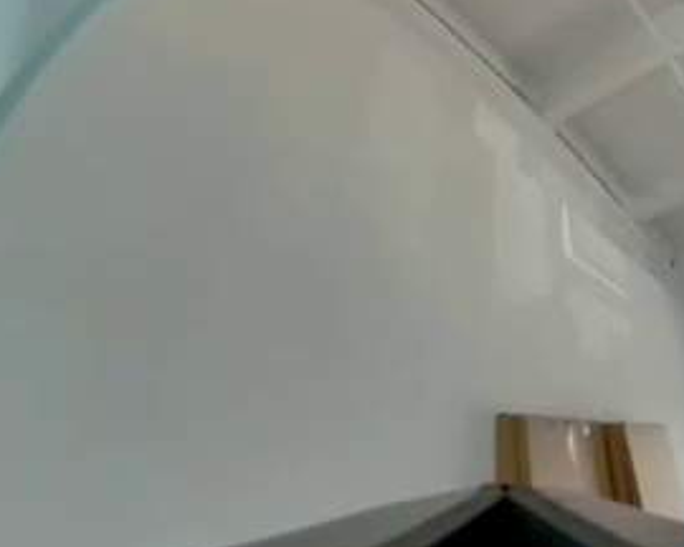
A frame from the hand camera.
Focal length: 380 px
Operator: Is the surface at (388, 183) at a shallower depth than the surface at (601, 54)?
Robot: yes
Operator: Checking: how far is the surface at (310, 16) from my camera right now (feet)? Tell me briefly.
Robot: 5.2 feet from the camera.
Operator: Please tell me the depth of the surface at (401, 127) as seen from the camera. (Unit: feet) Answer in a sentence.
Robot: I'd say 5.3 feet.
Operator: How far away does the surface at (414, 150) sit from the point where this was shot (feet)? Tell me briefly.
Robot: Depth: 5.2 feet.
